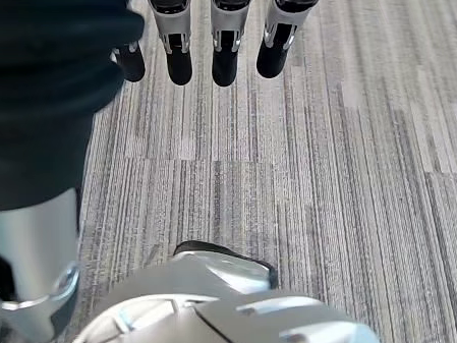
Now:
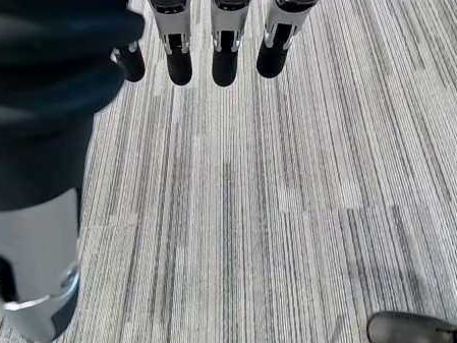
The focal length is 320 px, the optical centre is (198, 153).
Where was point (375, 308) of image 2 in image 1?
[183, 240]
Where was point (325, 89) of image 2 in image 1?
hidden
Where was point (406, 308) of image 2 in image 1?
[206, 240]
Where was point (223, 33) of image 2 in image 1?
on the gripper
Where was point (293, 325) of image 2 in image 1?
[115, 253]
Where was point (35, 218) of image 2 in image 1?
on the gripper
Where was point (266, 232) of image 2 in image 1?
[105, 173]
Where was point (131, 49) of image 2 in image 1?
on the gripper
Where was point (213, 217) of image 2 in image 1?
hidden
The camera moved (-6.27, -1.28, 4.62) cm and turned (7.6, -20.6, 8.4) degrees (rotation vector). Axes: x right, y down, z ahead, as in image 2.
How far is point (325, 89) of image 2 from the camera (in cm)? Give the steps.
Same point in image 1: hidden, so can't triangulate
Estimated depth: about 69.0 cm
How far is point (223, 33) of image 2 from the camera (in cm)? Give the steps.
Same point in image 1: it moves with the camera, so can't triangulate
Estimated depth: about 14.9 cm
